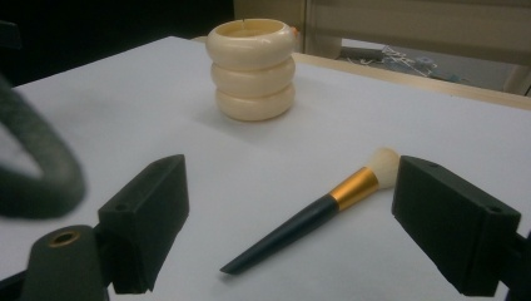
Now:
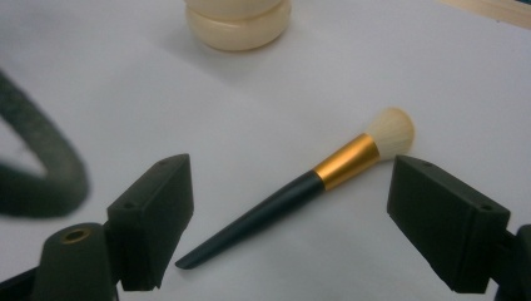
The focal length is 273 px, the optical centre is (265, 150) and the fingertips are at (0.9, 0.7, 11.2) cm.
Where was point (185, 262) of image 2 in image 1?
[229, 266]
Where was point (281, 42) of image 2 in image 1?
[289, 114]
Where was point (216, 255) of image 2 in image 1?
[256, 263]
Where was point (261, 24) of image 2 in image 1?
[273, 100]
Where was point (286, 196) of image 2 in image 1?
[308, 214]
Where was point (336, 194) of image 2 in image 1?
[348, 214]
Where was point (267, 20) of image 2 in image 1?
[278, 98]
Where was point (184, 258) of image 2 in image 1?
[227, 265]
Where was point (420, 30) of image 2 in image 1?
[394, 103]
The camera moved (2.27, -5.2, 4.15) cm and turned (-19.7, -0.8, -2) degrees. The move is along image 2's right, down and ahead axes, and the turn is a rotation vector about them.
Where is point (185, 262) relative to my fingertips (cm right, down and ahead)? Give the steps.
Match in image 1: (229, 266)
Lens distortion: small
Without the rotation = (229, 266) rotated by (19.7, 0.8, 2) degrees = (233, 165)
Parallax in y = 165 - 262 = -97 px
Pixels from centre = 165 - 150 = 15 px
Depth = (focal length · move down - pixels from centre · move ahead) / parallax = (273 · (-5.2) - 15 · 4.15) / (-97) = (-1419.6 - 62.25) / (-97) = -1481.85 / (-97) = 15.3 cm
Right of the camera = (x - centre x) · depth / focal length = (185 - 265) · 15.3 / 273 = -4.5 cm
Down from the camera = (y - centre y) · depth / focal length = (262 - 150) · 15.3 / 273 = 6.3 cm
Offset = (right, down, depth) - fingertips = (-4.5, 6.3, 15.3) - (0.9, 0.7, 11.2) = (-5.4, 5.6, 4.1) cm
Would closing now pinch that exact spot? no
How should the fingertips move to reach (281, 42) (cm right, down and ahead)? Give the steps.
Match in image 1: (289, 114)
Lens distortion: small
Without the rotation = (289, 114) rotated by (19.7, 0.8, 2) degrees = (299, 11)
Parallax in y = 11 - 42 = -31 px
Pixels from centre = 11 - 150 = -139 px
Depth = (focal length · move down - pixels from centre · move ahead) / parallax = (273 · (-5.2) - (-139) · 4.15) / (-31) = (-1419.6 - (-576.85)) / (-31) = -842.75 / (-31) = 27.2 cm
Right of the camera = (x - centre x) · depth / focal length = (281 - 265) · 27.2 / 273 = 1.6 cm
Down from the camera = (y - centre y) · depth / focal length = (42 - 150) · 27.2 / 273 = -10.8 cm
Offset = (right, down, depth) - fingertips = (1.6, -10.8, 27.2) - (0.9, 0.7, 11.2) = (0.7, -11.5, 16.0) cm
Would closing now pinch that exact spot? no
